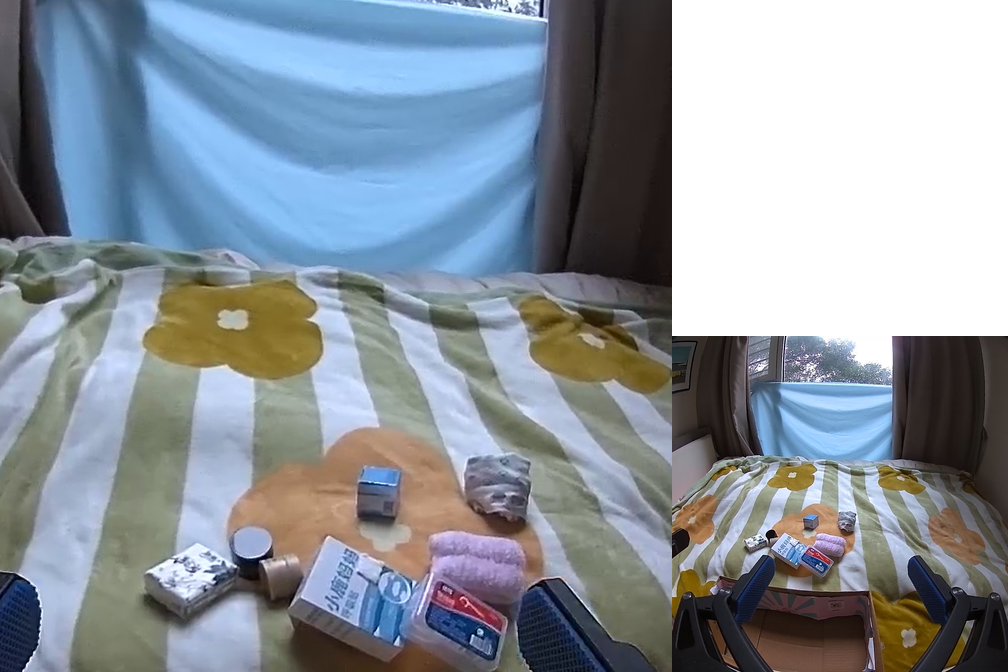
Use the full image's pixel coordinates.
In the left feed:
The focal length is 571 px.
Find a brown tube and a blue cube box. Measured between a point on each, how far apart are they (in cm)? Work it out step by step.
Brown tube: pixel (282, 574), depth ≈ 42.8 cm
Blue cube box: pixel (378, 492), depth ≈ 50.7 cm
Gap in the image plane ≈ 10.3 cm
Depth gap = 50.7 - 42.8 = 7.9 cm
Total distance = √(gap in the image plane² + depth gap²) = √(10.3² + 7.9²) = 13.0 cm
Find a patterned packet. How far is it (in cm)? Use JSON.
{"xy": [190, 577], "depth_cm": 42.3}
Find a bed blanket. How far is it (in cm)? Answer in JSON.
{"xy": [4, 427], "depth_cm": 55.8}
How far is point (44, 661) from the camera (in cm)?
36.1
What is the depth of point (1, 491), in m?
0.51
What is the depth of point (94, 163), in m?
1.12
